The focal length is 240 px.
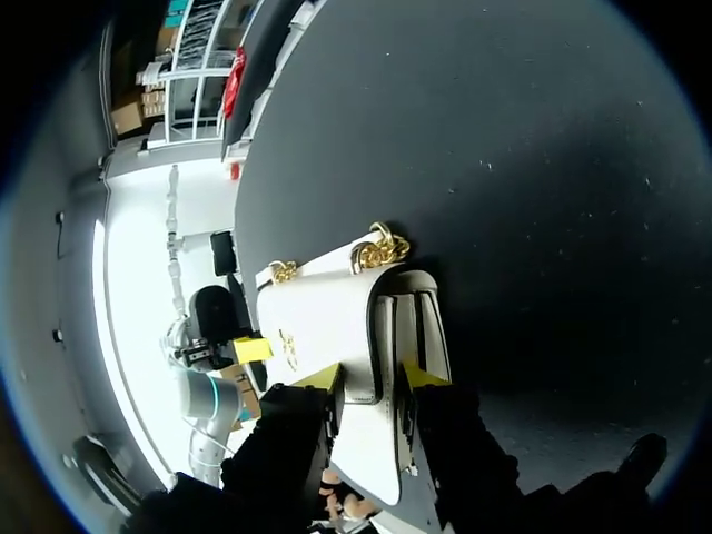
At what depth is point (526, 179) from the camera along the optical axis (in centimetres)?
6.9

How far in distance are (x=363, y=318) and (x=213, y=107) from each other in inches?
165.65

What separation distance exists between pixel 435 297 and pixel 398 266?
0.078ft

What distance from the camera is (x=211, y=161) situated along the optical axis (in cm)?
260.3

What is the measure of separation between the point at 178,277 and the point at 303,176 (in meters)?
2.052

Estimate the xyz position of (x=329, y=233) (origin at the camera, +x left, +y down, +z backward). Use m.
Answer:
(0.031, -0.034, -0.185)

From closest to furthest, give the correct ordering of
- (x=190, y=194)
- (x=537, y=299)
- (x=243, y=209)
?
(x=537, y=299)
(x=243, y=209)
(x=190, y=194)

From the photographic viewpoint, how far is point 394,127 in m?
0.114

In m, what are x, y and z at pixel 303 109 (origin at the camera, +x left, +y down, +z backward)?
(0.069, -0.173, -0.193)

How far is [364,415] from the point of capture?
105 mm

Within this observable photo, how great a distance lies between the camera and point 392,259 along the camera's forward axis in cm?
12.3

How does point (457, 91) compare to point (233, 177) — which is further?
point (233, 177)

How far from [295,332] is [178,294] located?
206.4 cm

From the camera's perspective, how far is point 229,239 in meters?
1.499

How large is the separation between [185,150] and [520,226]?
3905 mm

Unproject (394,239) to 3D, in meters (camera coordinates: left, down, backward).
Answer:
(-0.013, -0.019, -0.123)

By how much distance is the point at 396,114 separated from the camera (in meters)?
0.110

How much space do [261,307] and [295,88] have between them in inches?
10.04

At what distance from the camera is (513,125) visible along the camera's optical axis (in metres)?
0.066

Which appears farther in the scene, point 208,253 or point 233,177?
point 233,177

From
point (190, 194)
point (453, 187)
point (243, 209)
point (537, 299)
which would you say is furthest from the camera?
point (190, 194)

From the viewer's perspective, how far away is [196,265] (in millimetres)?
1701

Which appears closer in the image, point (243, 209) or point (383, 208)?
point (383, 208)
